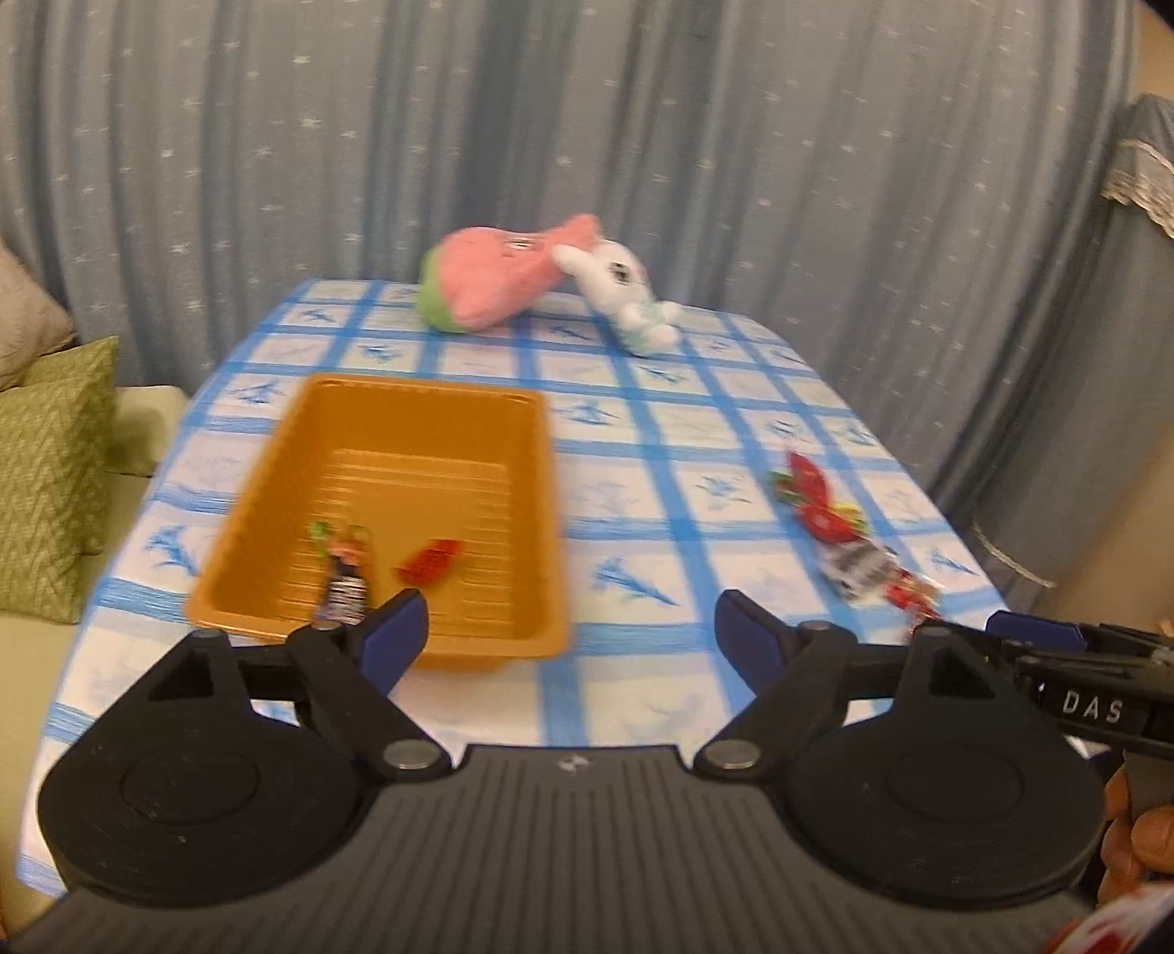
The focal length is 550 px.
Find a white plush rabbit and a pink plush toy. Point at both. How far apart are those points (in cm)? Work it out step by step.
White plush rabbit: at (624, 294), depth ≈ 64.4 cm
Pink plush toy: at (492, 287), depth ≈ 62.0 cm
Gap across the image ≈ 15.8 cm
Depth gap = 64.4 - 62.0 = 2.4 cm
Distance = √(gap across the image² + depth gap²) = √(15.8² + 2.4²) = 16.0 cm
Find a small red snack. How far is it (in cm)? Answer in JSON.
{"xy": [430, 562], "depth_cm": 36.1}
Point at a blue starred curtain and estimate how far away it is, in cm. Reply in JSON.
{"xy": [588, 147], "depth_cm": 72.7}
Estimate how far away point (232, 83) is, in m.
0.591
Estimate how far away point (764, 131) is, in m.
0.791
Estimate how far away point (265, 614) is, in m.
0.304
